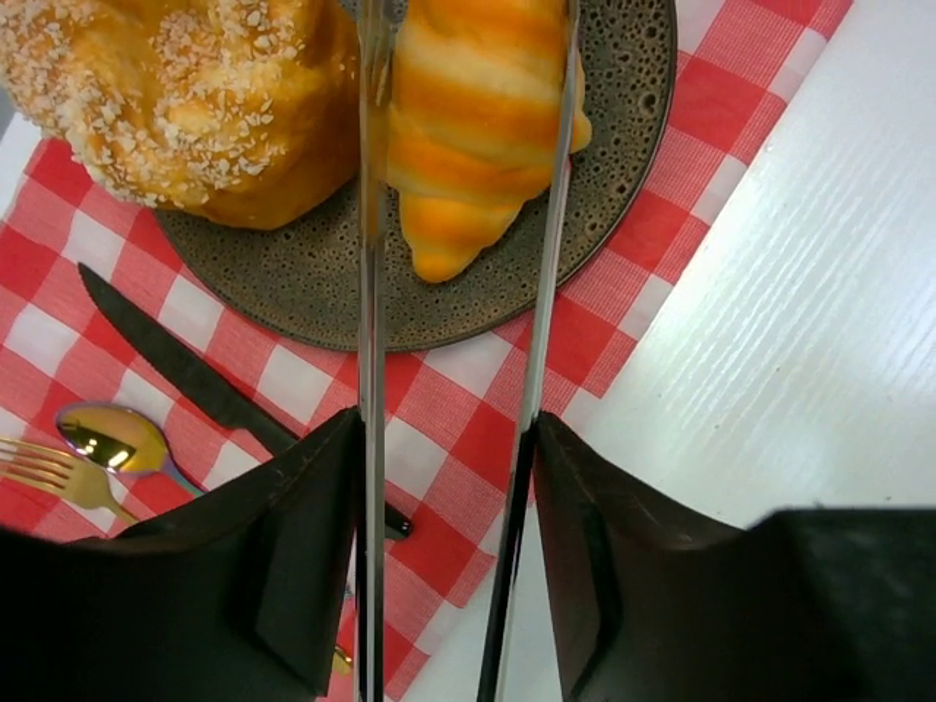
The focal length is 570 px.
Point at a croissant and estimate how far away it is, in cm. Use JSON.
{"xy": [478, 65], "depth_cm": 17.2}
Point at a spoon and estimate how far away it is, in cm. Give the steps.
Location: (111, 435)
Endpoints: (61, 411), (178, 470)
Span in the image = √((178 - 61)² + (470 - 411)²) = 131 px
Real span ≈ 6.0 cm
Depth = focal length × real span / span in the image = 570 × 6.0 / 131 = 26.1 cm
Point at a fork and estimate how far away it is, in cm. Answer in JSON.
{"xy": [73, 478], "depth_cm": 29.0}
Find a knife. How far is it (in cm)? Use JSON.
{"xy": [228, 408], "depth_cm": 27.6}
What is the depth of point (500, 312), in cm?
23.5
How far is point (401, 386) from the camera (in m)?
0.26
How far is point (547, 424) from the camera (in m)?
0.13
